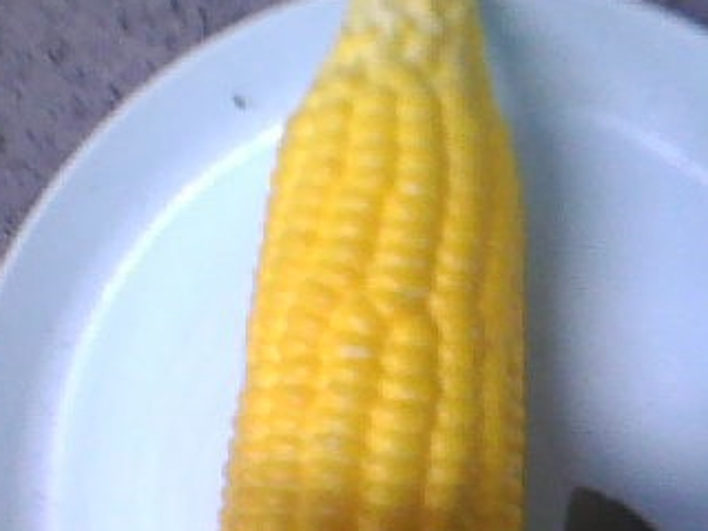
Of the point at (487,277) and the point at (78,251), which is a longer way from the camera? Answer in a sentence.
The farther one is the point at (78,251).
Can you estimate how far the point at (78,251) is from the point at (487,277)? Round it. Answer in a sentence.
It comes to 0.10 m.
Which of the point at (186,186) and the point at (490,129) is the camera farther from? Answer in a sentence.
It's the point at (186,186).
